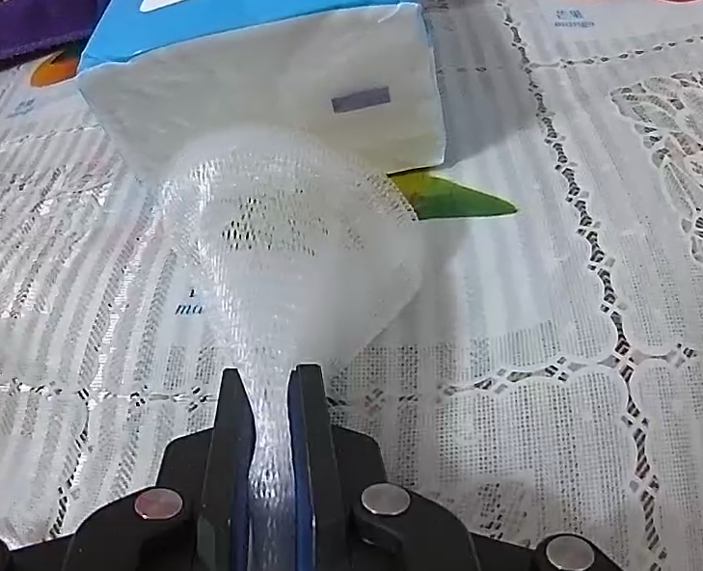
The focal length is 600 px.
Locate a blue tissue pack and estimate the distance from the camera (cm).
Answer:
[258, 23], 12.6 cm

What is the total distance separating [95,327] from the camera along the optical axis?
14.8cm

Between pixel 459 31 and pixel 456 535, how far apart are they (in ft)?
0.629

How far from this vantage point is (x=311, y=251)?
120 mm

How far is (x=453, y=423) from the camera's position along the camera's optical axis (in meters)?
0.118

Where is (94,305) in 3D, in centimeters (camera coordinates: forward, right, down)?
(15.4, -7.1, 0.6)

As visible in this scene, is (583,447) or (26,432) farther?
(26,432)

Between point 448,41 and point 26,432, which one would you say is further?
point 448,41

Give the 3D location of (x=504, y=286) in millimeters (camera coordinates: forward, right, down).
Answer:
(136, 36, 1)

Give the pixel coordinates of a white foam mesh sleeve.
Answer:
(297, 235)

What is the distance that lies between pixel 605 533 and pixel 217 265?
9.3cm

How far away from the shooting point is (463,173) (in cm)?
16.3

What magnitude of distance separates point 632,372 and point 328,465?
72 millimetres

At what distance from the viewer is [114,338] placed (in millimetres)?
145

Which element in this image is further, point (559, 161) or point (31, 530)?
point (559, 161)

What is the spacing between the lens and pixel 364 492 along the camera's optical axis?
79 mm

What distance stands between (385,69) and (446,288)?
0.181ft

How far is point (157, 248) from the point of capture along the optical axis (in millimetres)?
163

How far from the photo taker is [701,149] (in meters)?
0.151
